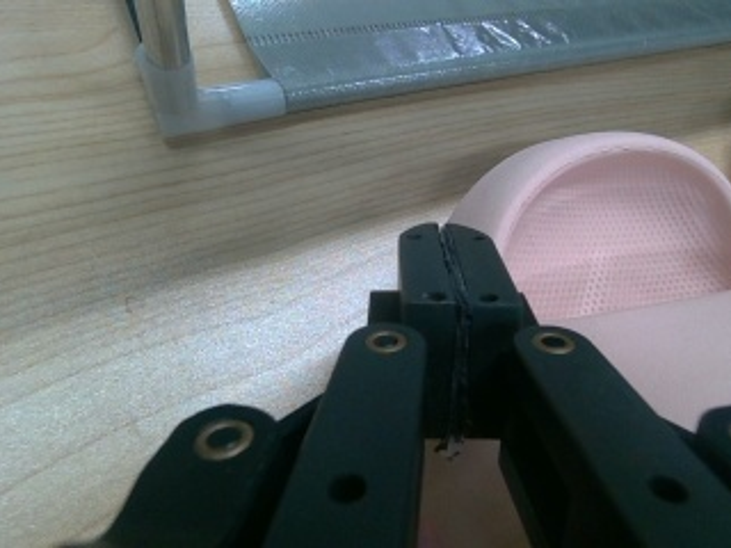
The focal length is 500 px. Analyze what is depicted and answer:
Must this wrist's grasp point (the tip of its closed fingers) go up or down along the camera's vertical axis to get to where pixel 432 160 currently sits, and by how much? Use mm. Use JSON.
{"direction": "up", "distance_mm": 33}

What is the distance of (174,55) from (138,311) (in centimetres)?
6.1

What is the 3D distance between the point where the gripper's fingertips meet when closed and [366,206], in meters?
0.047

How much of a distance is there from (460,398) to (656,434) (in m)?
0.034

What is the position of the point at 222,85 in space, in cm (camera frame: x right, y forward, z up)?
(-4.0, 14.5, 5.4)

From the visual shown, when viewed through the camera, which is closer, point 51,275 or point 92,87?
point 51,275

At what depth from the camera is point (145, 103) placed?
0.479ft

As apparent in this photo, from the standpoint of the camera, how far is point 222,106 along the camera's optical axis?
0.470 feet

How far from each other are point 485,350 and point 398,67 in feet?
0.393

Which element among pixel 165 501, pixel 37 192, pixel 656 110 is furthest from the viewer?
pixel 656 110

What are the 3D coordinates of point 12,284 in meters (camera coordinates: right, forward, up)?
(-0.080, 0.120, -0.002)

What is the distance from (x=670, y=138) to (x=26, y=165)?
0.732 ft

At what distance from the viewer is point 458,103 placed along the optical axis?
17.4 centimetres

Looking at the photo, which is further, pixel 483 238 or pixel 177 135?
pixel 177 135

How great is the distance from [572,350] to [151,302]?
9.8cm

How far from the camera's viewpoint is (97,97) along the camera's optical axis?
0.143 metres

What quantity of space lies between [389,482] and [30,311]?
4.07 inches

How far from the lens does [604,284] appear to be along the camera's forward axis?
0.142 meters

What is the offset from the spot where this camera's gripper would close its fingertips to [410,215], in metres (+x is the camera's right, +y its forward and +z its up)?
(0.000, 0.045, 0.013)

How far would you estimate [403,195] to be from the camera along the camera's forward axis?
15.4cm

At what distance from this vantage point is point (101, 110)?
0.142 metres

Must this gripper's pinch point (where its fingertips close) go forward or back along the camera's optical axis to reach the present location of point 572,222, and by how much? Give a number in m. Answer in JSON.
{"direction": "forward", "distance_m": 0.033}

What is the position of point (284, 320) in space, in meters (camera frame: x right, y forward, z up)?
(-0.021, 0.131, -0.012)

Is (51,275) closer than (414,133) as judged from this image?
Yes

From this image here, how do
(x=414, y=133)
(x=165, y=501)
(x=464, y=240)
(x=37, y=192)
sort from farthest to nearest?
(x=414, y=133) → (x=37, y=192) → (x=464, y=240) → (x=165, y=501)

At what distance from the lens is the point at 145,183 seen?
5.37 inches

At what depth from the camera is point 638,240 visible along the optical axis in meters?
0.143
